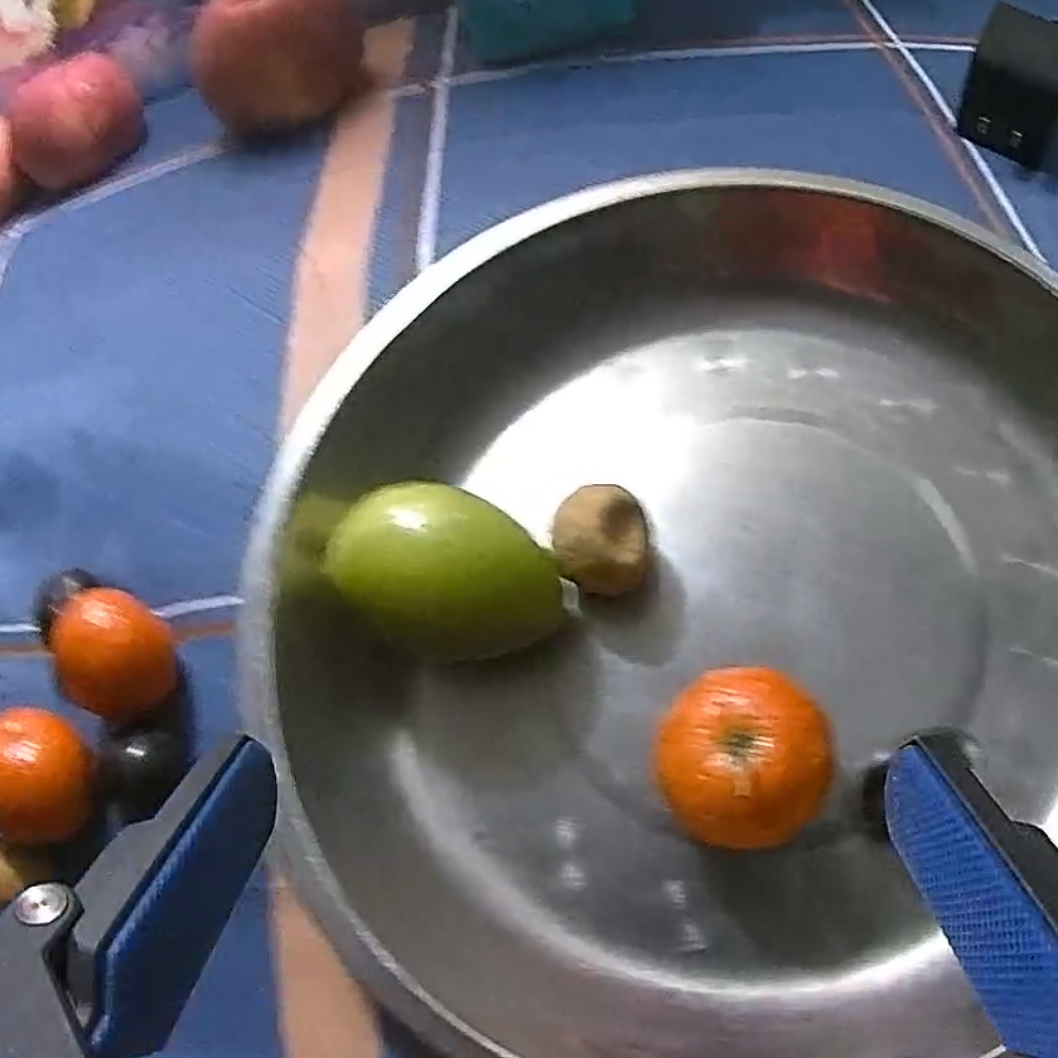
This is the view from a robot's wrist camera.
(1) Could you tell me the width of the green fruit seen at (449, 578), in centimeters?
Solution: 4.9 cm.
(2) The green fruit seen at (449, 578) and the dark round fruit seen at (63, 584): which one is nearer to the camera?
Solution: The green fruit.
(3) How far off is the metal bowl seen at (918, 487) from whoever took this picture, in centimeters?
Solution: 18.8 cm.
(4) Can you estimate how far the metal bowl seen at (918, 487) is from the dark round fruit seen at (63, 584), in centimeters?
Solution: 24.5 cm.
